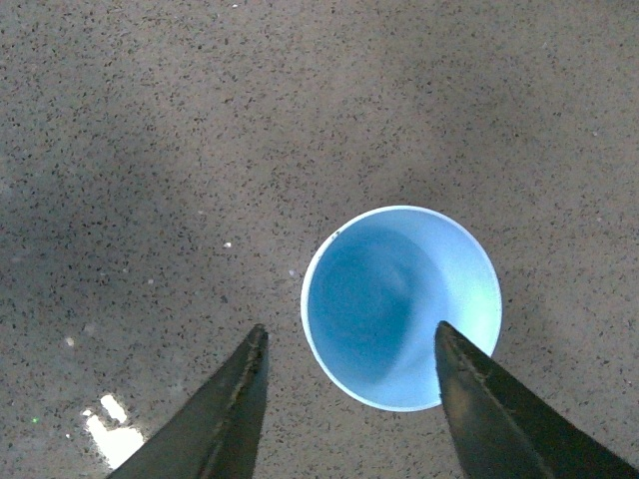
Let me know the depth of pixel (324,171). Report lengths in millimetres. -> approximately 241 mm
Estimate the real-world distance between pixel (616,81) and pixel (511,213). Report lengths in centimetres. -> approximately 12.7 cm
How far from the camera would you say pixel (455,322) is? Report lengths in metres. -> approximately 0.172 m
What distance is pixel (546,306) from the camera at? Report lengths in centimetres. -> approximately 25.1 cm
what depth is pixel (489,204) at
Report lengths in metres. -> approximately 0.253 m
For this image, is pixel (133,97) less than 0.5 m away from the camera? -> yes
